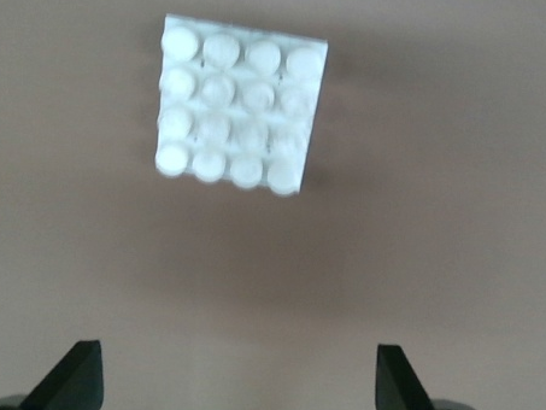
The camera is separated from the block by 37.2 cm.
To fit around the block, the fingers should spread 12.5 cm.
